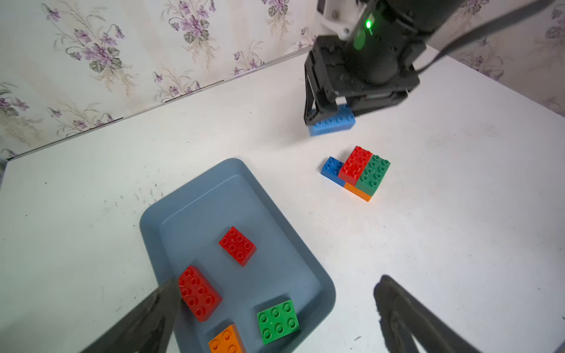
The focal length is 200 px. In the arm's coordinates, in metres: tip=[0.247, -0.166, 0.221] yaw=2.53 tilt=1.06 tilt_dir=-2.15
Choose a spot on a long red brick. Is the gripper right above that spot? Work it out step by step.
Long red brick: at (199, 293)
Where the gripper would land: (287, 304)
Offset right in the image: about -0.119 m
Offset up in the image: about 0.013 m
Image right, in the arm's axes = (cos(yaw), sin(yaw)) = (cos(2.53), sin(2.53)) = (-0.819, 0.574)
Image up, in the arm's axes = (-sin(yaw), cos(yaw)) = (-0.574, -0.819)
Move = offset right * image right + offset up * image up = -0.119 * (-0.819, 0.574) + 0.013 * (-0.574, -0.819) = (0.090, -0.079) m
New position = tip + move = (0.247, -0.166) + (0.090, -0.079) = (0.337, -0.245) m
Distance to move = sqrt(0.090^2 + (-0.079)^2) = 0.120 m
Lined up (within 0.02 m)? 0.120 >= 0.02, so no
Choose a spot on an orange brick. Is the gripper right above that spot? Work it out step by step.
Orange brick: at (227, 339)
Where the gripper would land: (287, 304)
Offset right in the image: about -0.075 m
Offset up in the image: about -0.033 m
Image right, in the arm's axes = (cos(yaw), sin(yaw)) = (cos(2.53), sin(2.53)) = (-0.819, 0.574)
Image up, in the arm's axes = (-sin(yaw), cos(yaw)) = (-0.574, -0.819)
Move = offset right * image right + offset up * image up = -0.075 * (-0.819, 0.574) + (-0.033) * (-0.574, -0.819) = (0.080, -0.016) m
New position = tip + move = (0.247, -0.166) + (0.080, -0.016) = (0.327, -0.182) m
Distance to move = sqrt(0.080^2 + (-0.016)^2) = 0.082 m
Lined up (within 0.02 m)? 0.082 >= 0.02, so no
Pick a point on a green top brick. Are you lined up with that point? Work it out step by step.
Green top brick: at (373, 174)
Where the gripper would land: (287, 304)
Offset right in the image: about 0.147 m
Offset up in the image: about 0.170 m
Image right, in the arm's axes = (cos(yaw), sin(yaw)) = (cos(2.53), sin(2.53)) = (-0.819, 0.574)
Image up, in the arm's axes = (-sin(yaw), cos(yaw)) = (-0.574, -0.819)
Move = offset right * image right + offset up * image up = 0.147 * (-0.819, 0.574) + 0.170 * (-0.574, -0.819) = (-0.218, -0.055) m
New position = tip + move = (0.247, -0.166) + (-0.218, -0.055) = (0.029, -0.221) m
Distance to move = sqrt((-0.218)^2 + (-0.055)^2) = 0.225 m
Lined up (within 0.02 m)? 0.225 >= 0.02, so no
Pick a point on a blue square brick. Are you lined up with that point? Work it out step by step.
Blue square brick: at (332, 167)
Where the gripper would land: (287, 304)
Offset right in the image: about 0.087 m
Offset up in the image: about 0.202 m
Image right, in the arm's axes = (cos(yaw), sin(yaw)) = (cos(2.53), sin(2.53)) = (-0.819, 0.574)
Image up, in the arm's axes = (-sin(yaw), cos(yaw)) = (-0.574, -0.819)
Move = offset right * image right + offset up * image up = 0.087 * (-0.819, 0.574) + 0.202 * (-0.574, -0.819) = (-0.187, -0.116) m
New position = tip + move = (0.247, -0.166) + (-0.187, -0.116) = (0.060, -0.282) m
Distance to move = sqrt((-0.187)^2 + (-0.116)^2) = 0.220 m
Lined up (within 0.02 m)? 0.220 >= 0.02, so no
